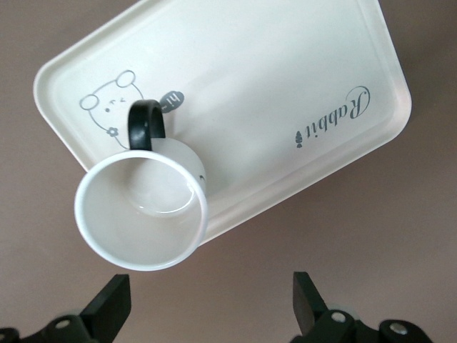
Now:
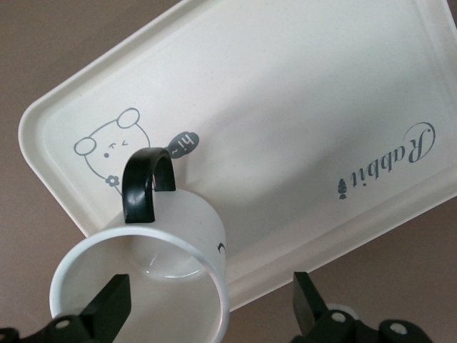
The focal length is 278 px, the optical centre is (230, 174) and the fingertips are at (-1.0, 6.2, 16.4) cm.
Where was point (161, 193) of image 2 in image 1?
[154, 139]
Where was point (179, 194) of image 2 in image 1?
[169, 139]
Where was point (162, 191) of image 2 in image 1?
[155, 138]
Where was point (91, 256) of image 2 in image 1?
[100, 183]
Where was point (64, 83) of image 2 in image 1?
[72, 48]
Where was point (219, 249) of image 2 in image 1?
[200, 178]
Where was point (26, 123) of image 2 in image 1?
[39, 81]
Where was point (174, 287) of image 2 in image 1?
[164, 219]
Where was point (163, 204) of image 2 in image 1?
[157, 145]
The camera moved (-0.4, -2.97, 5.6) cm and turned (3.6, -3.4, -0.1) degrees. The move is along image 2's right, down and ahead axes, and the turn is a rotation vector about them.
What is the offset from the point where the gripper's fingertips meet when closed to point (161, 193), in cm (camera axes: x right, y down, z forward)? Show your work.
Same point in image 1: (154, 139)
Lens distortion: small
Without the rotation = (154, 139) rotated by (-3.6, 3.4, 0.1) degrees = (172, 157)
Parallax in y = 157 - 193 = -36 px
Pixels from centre = 157 - 174 = -17 px
Depth = (focal length × move down - pixels from centre × move ahead) / parallax = (278 × (-2.97) - (-17) × 5.6) / (-36) = (-825.66 - (-95.2)) / (-36) = -730.46 / (-36) = 20.3 cm
Right of the camera = (x - centre x) × depth / focal length = (161 - 230) × 20.3 / 278 = -5.0 cm
Down from the camera = (y - centre y) × depth / focal length = (193 - 174) × 20.3 / 278 = 1.4 cm
Offset = (right, down, depth) - fingertips = (-5.0, 1.4, 20.3) - (-1.0, 6.2, 16.4) = (-4.0, -4.8, 3.9) cm
Between the fingers? no
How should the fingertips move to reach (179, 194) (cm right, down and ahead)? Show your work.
Same point in image 1: (169, 139)
Lens distortion: small
Without the rotation = (169, 139) rotated by (-3.6, 3.4, 0.1) degrees = (186, 157)
Parallax in y = 157 - 194 = -37 px
Pixels from centre = 157 - 174 = -17 px
Depth = (focal length × move down - pixels from centre × move ahead) / parallax = (278 × (-2.97) - (-17) × 5.6) / (-37) = (-825.66 - (-95.2)) / (-37) = -730.46 / (-37) = 19.7 cm
Right of the camera = (x - centre x) × depth / focal length = (179 - 230) × 19.7 / 278 = -3.6 cm
Down from the camera = (y - centre y) × depth / focal length = (194 - 174) × 19.7 / 278 = 1.4 cm
Offset = (right, down, depth) - fingertips = (-3.6, 1.4, 19.7) - (-1.0, 6.2, 16.4) = (-2.6, -4.8, 3.3) cm
Between the fingers? no
